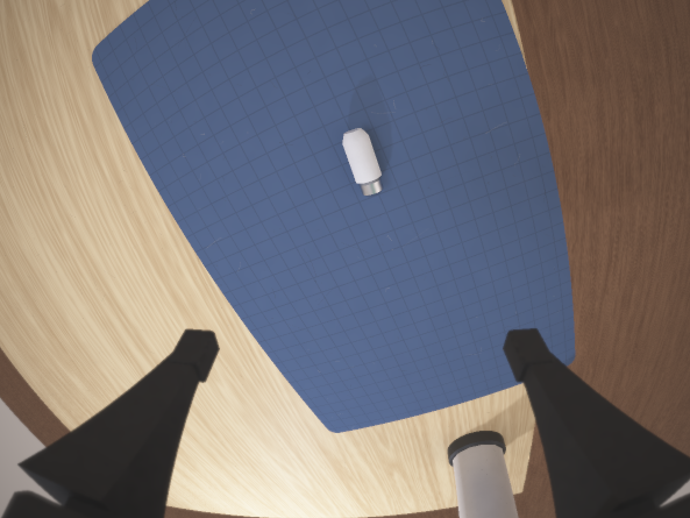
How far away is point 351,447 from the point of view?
1.642ft

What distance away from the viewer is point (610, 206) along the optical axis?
46.96 inches

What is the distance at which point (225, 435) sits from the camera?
51.5 cm

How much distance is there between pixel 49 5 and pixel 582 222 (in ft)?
5.308

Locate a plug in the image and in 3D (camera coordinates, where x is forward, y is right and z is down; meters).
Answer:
(363, 162), at (0.273, 0.014, -0.074)

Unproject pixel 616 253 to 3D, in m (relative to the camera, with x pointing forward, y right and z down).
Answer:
(1.289, 1.180, -0.019)

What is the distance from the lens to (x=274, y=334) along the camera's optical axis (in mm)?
394

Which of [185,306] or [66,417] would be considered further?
[66,417]

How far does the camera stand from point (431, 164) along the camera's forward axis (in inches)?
11.47

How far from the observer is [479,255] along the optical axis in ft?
1.080

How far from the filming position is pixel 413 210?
31.2cm

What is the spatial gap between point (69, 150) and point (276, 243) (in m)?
0.255

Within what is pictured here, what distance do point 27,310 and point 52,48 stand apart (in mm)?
410

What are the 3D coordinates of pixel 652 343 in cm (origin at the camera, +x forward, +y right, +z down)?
(153.4, 175.4, 49.9)

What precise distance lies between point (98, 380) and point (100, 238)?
29.2cm

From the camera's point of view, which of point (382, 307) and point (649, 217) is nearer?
point (382, 307)

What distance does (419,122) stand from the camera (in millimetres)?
275

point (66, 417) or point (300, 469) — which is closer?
point (300, 469)
